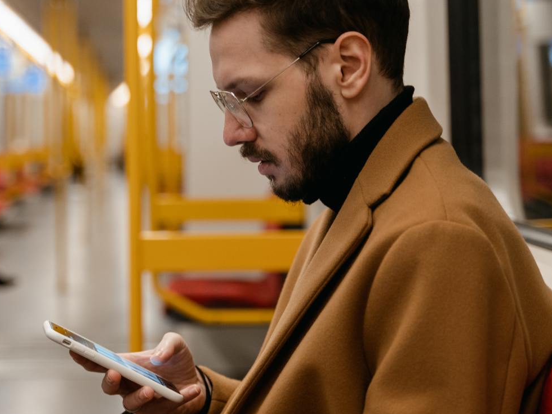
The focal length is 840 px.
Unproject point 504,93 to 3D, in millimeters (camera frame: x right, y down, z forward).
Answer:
(656, -327, 2444)

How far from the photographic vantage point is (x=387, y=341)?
979 millimetres

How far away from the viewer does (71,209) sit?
15836mm

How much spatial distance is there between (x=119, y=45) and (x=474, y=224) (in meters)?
15.3

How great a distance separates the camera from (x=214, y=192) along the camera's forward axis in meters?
5.41

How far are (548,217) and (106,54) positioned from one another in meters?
16.1

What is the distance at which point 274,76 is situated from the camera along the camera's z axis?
1207mm

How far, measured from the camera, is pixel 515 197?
2.40 metres

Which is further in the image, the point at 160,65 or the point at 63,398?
the point at 160,65

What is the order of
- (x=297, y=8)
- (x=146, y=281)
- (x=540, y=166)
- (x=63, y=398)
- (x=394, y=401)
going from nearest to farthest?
(x=394, y=401)
(x=297, y=8)
(x=540, y=166)
(x=63, y=398)
(x=146, y=281)

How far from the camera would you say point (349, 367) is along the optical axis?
1042 millimetres

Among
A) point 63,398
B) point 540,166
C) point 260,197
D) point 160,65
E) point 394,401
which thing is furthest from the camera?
point 160,65

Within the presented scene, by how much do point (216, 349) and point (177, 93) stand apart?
4.08 m

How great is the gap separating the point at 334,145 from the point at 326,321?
0.93 ft

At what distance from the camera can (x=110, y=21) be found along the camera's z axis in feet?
38.6

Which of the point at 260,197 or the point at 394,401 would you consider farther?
the point at 260,197

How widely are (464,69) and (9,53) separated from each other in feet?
42.7

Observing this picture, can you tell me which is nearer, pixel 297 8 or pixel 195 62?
pixel 297 8

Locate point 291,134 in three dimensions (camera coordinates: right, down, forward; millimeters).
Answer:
(22, -105, 1219)

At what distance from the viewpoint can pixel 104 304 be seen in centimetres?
614

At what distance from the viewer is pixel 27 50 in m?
14.8

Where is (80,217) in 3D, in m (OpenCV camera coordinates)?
(-3.30, 0.17, 13.99)

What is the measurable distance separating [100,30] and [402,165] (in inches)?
485
